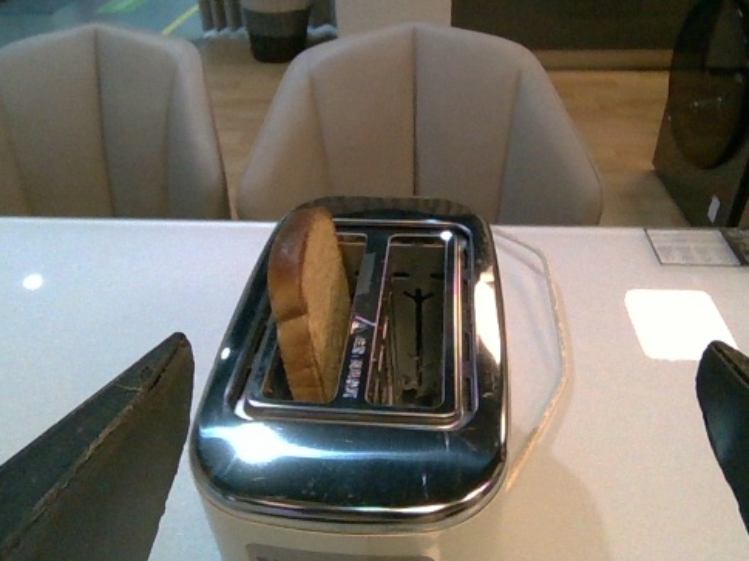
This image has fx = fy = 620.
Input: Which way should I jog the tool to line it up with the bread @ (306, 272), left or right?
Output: Left.
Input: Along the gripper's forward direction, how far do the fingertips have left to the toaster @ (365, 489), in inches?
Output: Approximately 3.6in.
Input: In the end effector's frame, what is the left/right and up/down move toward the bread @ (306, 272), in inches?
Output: Left 2.2in, down 4.6in.
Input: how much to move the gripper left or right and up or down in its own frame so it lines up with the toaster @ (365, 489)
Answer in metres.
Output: Left 0.020m, down 0.158m.
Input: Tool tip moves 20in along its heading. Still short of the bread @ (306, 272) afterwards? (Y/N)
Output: N.
